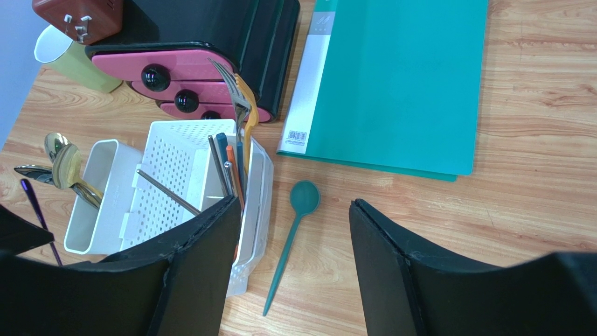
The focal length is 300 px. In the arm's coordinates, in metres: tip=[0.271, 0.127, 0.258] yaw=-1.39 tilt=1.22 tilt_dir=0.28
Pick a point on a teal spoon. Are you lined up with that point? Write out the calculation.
Teal spoon: pixel (305, 196)
Spot straight below the gripper: (348, 241)
Gap right in the picture ≈ -0.051 m
Gap up in the picture ≈ 0.058 m
Picture right, in the arm's axes = (cos(yaw), sin(yaw)) = (cos(-1.39), sin(-1.39)) = (0.180, -0.984)
Picture up, in the arm's axes = (-sin(yaw), cos(yaw)) = (0.984, 0.180)
Move = gap right × picture right + gap up × picture up = -0.051 × (0.180, -0.984) + 0.058 × (0.984, 0.180) = (0.048, 0.061) m
New position = tip + move = (0.271, 0.127) + (0.048, 0.061) = (0.319, 0.188) m
Distance to move = √(0.048² + 0.061²) = 0.078 m
Lined up (within 0.02 m)? 0.078 ≥ 0.02, so no
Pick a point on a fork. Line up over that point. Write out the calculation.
Fork: pixel (241, 105)
Spot straight below the gripper: (348, 241)
Gap right in the picture ≈ -0.071 m
Gap up in the picture ≈ 0.108 m
Picture right, in the arm's axes = (cos(yaw), sin(yaw)) = (cos(-1.39), sin(-1.39)) = (0.180, -0.984)
Picture up, in the arm's axes = (-sin(yaw), cos(yaw)) = (0.984, 0.180)
Move = gap right × picture right + gap up × picture up = -0.071 × (0.180, -0.984) + 0.108 × (0.984, 0.180) = (0.093, 0.089) m
New position = tip + move = (0.271, 0.127) + (0.093, 0.089) = (0.364, 0.216) m
Distance to move = √(0.093² + 0.089²) = 0.129 m
Already lined up (within 0.02 m)? 0.129 ≥ 0.02, so no
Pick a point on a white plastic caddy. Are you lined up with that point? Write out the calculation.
White plastic caddy: pixel (137, 213)
Spot straight below the gripper: (348, 241)
Gap right in the picture ≈ -0.240 m
Gap up in the picture ≈ 0.032 m
Picture right, in the arm's axes = (cos(yaw), sin(yaw)) = (cos(-1.39), sin(-1.39)) = (0.180, -0.984)
Picture up, in the arm's axes = (-sin(yaw), cos(yaw)) = (0.984, 0.180)
Move = gap right × picture right + gap up × picture up = -0.240 × (0.180, -0.984) + 0.032 × (0.984, 0.180) = (-0.012, 0.242) m
New position = tip + move = (0.271, 0.127) + (-0.012, 0.242) = (0.259, 0.369) m
Distance to move = √((-0.012)² + 0.242²) = 0.242 m
Lined up (within 0.02 m)? 0.242 ≥ 0.02, so no
